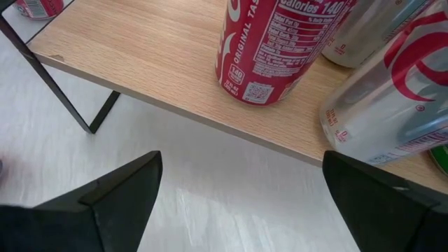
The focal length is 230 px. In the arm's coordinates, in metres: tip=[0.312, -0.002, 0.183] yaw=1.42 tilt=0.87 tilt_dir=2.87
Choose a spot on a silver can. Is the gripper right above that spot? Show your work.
Silver can: pixel (385, 111)
Spot straight below the gripper: (209, 215)
Error right in the picture: about 0.078 m
Error up in the picture: about 0.032 m
Picture right, in the arm's axes = (cos(yaw), sin(yaw)) = (cos(1.42), sin(1.42)) = (0.150, 0.989)
Picture up, in the arm's axes = (-sin(yaw), cos(yaw)) = (-0.989, 0.150)
Move = error right * picture right + error up * picture up = 0.078 * (0.150, 0.989) + 0.032 * (-0.989, 0.150) = (-0.020, 0.082) m
Target = tip + move = (0.312, -0.002) + (-0.020, 0.082) = (0.292, 0.080) m
Length of the move = sqrt((-0.020)^2 + 0.082^2) = 0.084 m
Lined up (within 0.02 m)? 0.084 >= 0.02, so no
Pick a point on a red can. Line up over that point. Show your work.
Red can: pixel (277, 31)
Spot straight below the gripper: (209, 215)
Error right in the picture: about 0.012 m
Error up in the picture: about 0.062 m
Picture right, in the arm's axes = (cos(yaw), sin(yaw)) = (cos(1.42), sin(1.42)) = (0.150, 0.989)
Picture up, in the arm's axes = (-sin(yaw), cos(yaw)) = (-0.989, 0.150)
Move = error right * picture right + error up * picture up = 0.012 * (0.150, 0.989) + 0.062 * (-0.989, 0.150) = (-0.060, 0.021) m
Target = tip + move = (0.312, -0.002) + (-0.060, 0.021) = (0.252, 0.019) m
Length of the move = sqrt((-0.060)^2 + 0.021^2) = 0.064 m
Lined up before the move (within 0.02 m)? 0.064 >= 0.02, so no
